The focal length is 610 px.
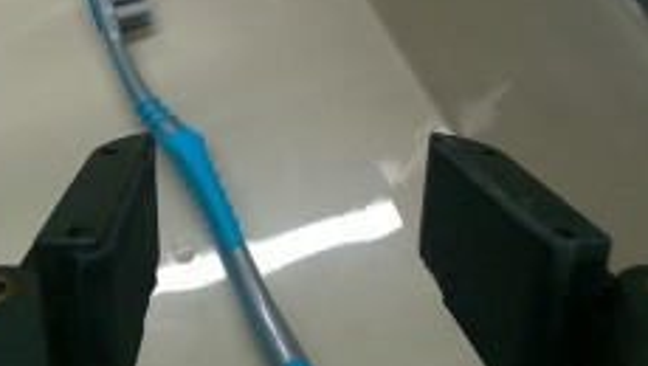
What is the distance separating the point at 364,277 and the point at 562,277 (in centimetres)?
10.1

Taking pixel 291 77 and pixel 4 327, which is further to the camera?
pixel 291 77

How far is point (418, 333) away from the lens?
0.556ft

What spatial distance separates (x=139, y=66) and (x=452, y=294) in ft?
0.424

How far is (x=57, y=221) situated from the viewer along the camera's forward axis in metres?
0.074

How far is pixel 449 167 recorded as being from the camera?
0.096 m

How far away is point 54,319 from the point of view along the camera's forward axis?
69mm

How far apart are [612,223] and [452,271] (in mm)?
67

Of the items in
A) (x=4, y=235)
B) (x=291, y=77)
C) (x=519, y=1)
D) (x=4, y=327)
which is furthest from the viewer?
(x=291, y=77)

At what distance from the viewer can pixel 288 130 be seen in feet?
0.604

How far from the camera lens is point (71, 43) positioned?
186 mm

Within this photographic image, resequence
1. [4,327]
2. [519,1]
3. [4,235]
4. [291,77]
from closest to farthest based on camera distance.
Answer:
[4,327] < [519,1] < [4,235] < [291,77]

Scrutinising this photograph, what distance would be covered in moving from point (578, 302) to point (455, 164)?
2.7 cm

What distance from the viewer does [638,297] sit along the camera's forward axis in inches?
2.76

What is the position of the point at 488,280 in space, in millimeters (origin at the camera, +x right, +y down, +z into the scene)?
(22, 13, 87)

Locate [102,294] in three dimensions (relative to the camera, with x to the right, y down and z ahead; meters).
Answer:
(-0.026, 0.013, 0.069)

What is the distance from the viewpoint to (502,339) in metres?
0.084

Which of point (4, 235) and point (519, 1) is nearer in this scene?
point (519, 1)

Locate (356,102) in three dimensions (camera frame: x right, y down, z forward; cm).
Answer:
(0.9, -2.5, 18.9)

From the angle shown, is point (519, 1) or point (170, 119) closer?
point (519, 1)

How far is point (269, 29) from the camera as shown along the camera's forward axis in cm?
19.4

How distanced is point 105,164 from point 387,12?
13.0 cm

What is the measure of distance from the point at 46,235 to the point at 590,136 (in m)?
0.115
